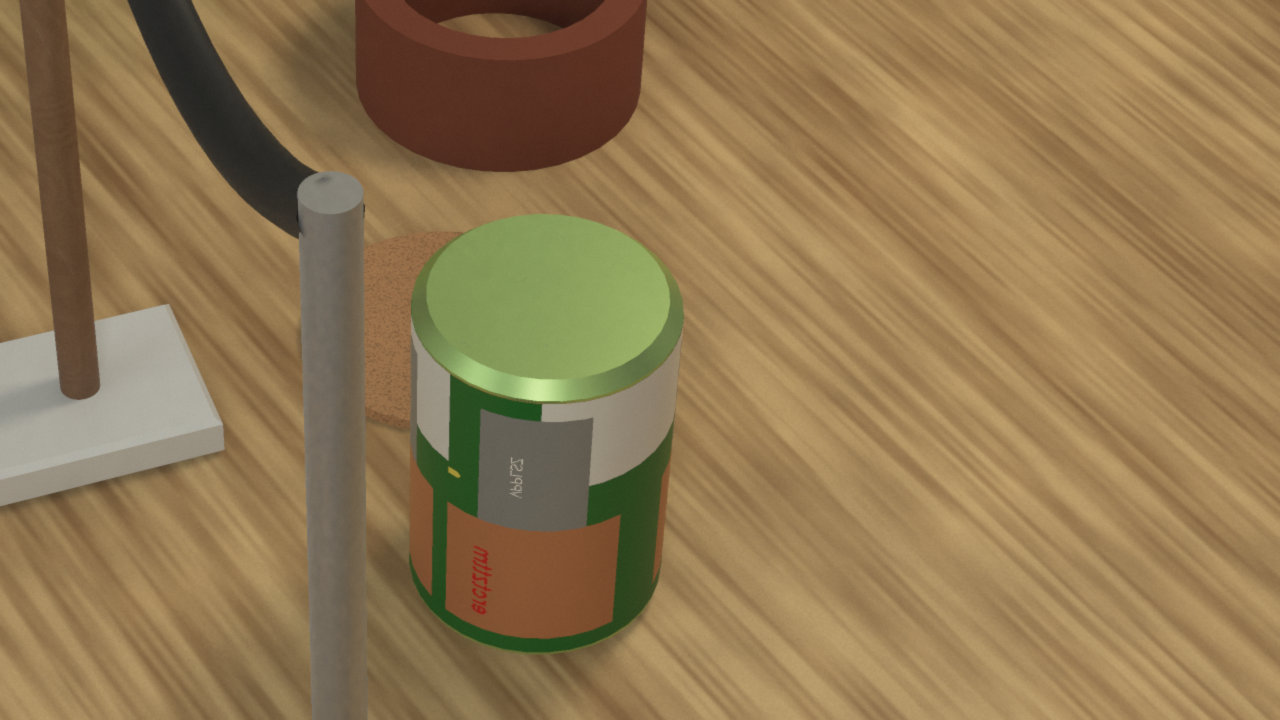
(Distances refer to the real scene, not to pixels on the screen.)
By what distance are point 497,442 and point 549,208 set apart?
0.708ft

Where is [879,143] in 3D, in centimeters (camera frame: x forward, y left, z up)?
(104.2, -8.3, 7.5)

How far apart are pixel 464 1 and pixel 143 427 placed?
243mm

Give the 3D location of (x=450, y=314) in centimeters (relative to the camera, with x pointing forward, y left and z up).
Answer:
(80.7, 5.1, 1.2)

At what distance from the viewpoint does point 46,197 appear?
2.804ft

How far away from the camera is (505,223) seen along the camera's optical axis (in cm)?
83.5

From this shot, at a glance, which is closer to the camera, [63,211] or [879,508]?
[63,211]

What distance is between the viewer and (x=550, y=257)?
0.83 m

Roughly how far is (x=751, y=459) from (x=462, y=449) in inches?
5.58

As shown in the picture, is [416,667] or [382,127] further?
[382,127]

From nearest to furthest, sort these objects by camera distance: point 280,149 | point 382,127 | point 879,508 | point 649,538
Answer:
point 280,149 < point 649,538 < point 879,508 < point 382,127

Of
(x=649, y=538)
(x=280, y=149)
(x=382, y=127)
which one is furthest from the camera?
(x=382, y=127)

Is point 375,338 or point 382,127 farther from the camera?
point 382,127

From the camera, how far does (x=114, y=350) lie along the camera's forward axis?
926 millimetres

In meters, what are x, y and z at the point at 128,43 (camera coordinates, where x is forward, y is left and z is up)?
(1.058, 0.179, 0.111)

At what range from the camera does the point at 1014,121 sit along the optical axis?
3.462ft

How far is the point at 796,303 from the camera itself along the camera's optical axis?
0.98 m

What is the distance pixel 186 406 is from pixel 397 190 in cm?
13.4

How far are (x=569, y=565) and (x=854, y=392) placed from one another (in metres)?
0.15

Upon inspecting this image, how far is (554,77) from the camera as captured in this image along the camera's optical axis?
1.00m

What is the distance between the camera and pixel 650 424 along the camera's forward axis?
0.82 m

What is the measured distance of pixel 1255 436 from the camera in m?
0.95

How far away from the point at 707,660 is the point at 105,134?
0.984 feet
